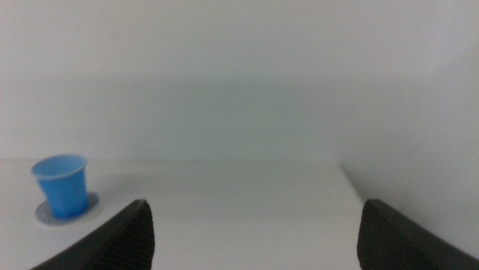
the cup overall length	9.2 cm
the cup camera range	49.6 cm
